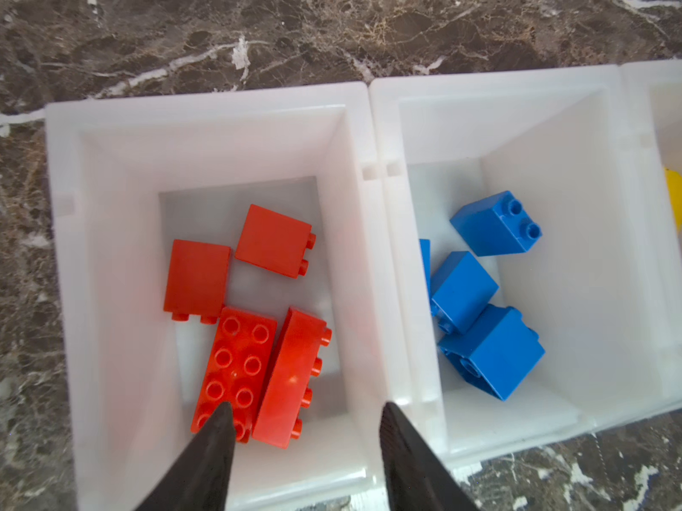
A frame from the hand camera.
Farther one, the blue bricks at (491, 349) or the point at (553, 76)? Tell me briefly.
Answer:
The blue bricks at (491, 349) is further.
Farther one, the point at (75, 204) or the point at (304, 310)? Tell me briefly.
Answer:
The point at (304, 310) is further.
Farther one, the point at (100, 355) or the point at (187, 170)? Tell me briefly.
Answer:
The point at (187, 170) is further.
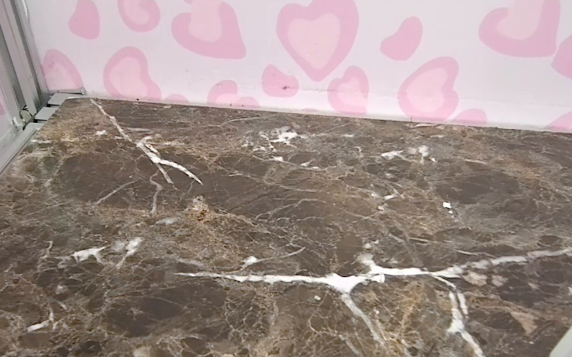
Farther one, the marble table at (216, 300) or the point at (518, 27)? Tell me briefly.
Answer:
The point at (518, 27) is further.
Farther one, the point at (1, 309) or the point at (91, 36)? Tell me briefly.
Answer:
The point at (91, 36) is further.
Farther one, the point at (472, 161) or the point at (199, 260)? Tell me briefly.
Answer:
The point at (472, 161) is further.
